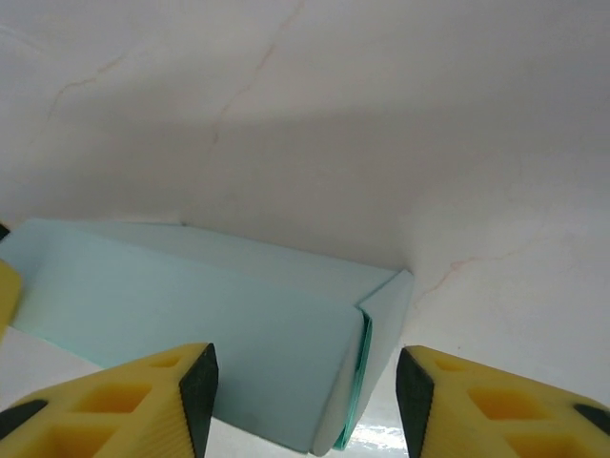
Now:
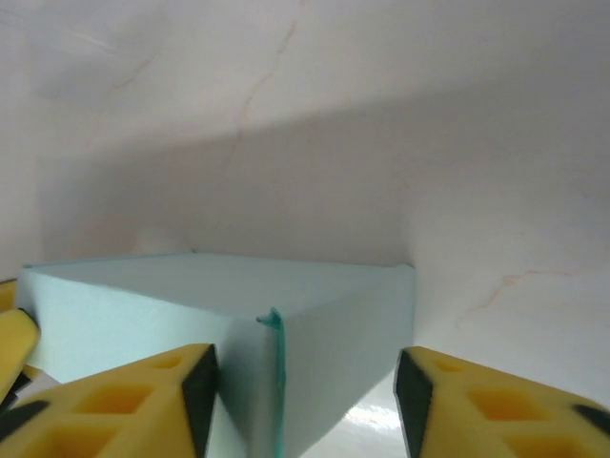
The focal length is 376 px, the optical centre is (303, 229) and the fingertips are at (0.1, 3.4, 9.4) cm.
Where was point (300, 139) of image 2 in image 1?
[284, 140]
